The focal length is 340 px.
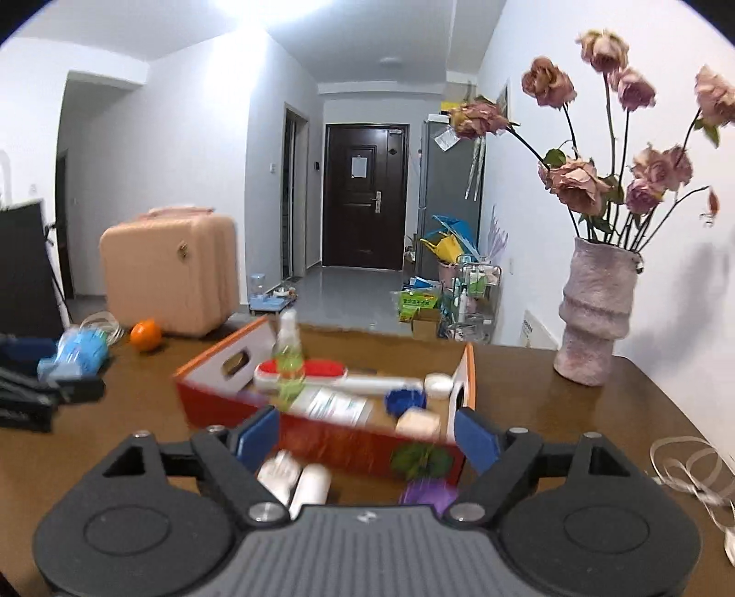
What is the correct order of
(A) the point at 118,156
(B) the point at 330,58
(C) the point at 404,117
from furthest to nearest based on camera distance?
(C) the point at 404,117, (B) the point at 330,58, (A) the point at 118,156

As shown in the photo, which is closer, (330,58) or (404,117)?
(330,58)

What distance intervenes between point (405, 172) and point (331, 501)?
473.0 cm

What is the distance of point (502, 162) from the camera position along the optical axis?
6.486 feet

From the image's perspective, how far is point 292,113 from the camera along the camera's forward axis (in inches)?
125.90

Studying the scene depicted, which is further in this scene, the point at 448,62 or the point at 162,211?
the point at 448,62

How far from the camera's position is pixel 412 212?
14.936 feet

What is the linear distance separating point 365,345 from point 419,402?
137 millimetres

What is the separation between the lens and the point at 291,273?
3.985 meters

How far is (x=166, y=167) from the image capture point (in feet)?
8.296

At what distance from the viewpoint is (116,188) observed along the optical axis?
2643 millimetres

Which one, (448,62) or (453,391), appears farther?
(448,62)

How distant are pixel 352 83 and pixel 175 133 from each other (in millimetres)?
2530

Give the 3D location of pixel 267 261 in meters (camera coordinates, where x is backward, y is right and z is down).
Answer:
(-3.260, -1.001, -0.675)

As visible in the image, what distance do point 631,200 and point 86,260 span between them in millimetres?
4593

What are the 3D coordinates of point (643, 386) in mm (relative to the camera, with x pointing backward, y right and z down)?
(-489, 524, 108)

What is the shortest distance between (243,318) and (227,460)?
0.702 meters

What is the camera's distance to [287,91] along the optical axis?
9.683ft

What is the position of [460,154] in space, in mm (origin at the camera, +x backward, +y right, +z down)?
(-2656, 806, -1539)

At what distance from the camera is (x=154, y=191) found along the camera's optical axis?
2620 mm

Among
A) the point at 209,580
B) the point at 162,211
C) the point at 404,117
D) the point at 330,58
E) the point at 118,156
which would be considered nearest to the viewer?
the point at 209,580

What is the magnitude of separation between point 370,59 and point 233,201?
2304 mm

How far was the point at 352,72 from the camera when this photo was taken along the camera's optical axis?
3.385m
